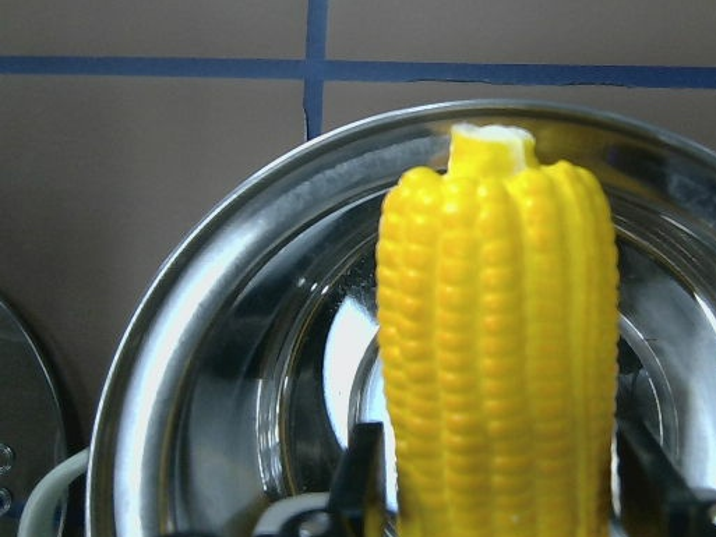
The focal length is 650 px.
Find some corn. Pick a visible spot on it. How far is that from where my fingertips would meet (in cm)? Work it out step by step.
Where the fingertips would meet: pixel (497, 455), depth ≈ 16.0 cm
Corn: pixel (497, 254), depth ≈ 13.9 cm
Ahead = object depth - fingertip depth = 13.9 - 16.0 = -2.1 cm
Right of the fingertips ≈ -0.2 cm
Down from the fingertips ≈ -5.1 cm
Distance = √(ahead² + right² + down²) = √((-2.1)² + (-0.2)² + (-5.1)²) = 5.5 cm
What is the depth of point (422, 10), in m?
0.31
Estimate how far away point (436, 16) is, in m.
0.31
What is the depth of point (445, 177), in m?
0.15
